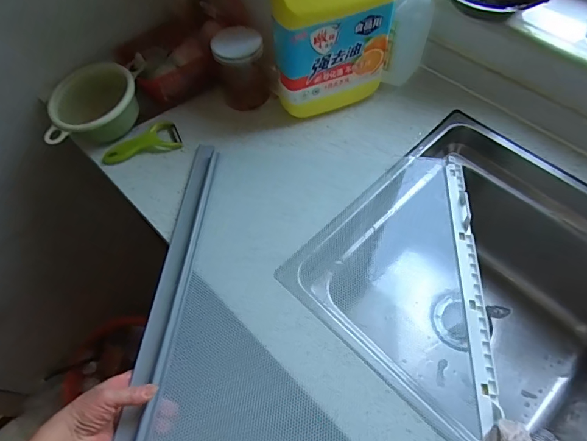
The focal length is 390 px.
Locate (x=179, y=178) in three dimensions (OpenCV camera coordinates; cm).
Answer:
(-18.3, -6.8, 62.1)

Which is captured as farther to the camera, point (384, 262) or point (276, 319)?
point (384, 262)

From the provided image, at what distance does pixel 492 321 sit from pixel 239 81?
640mm

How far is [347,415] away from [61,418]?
303 mm

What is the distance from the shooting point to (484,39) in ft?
2.12

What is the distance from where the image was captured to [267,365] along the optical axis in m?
0.48

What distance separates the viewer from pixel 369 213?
1.987 feet

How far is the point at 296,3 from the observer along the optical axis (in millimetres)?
499

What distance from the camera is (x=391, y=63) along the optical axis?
68.2 cm

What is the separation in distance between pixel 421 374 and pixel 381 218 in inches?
11.78

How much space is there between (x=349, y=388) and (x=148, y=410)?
0.23 m

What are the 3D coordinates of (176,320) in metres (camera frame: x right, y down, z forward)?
(-0.147, 0.125, 0.485)

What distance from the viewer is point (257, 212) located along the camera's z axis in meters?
0.58

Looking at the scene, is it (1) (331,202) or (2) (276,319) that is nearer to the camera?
(2) (276,319)

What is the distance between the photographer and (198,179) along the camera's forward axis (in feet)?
2.02

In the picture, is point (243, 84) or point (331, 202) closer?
point (331, 202)

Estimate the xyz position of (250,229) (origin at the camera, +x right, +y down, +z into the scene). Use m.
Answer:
(-0.063, 0.014, 0.569)

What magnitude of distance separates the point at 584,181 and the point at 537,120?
142 millimetres

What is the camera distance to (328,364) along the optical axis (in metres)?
0.47

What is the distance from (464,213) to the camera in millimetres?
570

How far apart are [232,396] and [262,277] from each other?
0.501 feet

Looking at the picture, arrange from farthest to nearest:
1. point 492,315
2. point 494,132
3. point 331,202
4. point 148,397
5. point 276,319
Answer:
1. point 492,315
2. point 494,132
3. point 331,202
4. point 276,319
5. point 148,397

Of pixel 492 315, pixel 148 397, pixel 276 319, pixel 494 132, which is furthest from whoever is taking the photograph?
pixel 492 315
